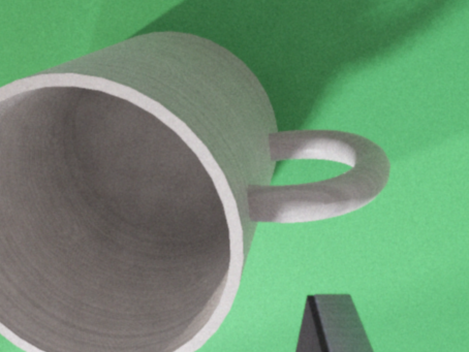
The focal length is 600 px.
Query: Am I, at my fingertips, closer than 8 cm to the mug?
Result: no
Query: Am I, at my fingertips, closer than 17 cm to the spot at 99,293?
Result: yes
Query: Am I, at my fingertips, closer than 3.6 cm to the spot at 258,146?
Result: no
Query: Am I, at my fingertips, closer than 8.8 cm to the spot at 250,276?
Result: no
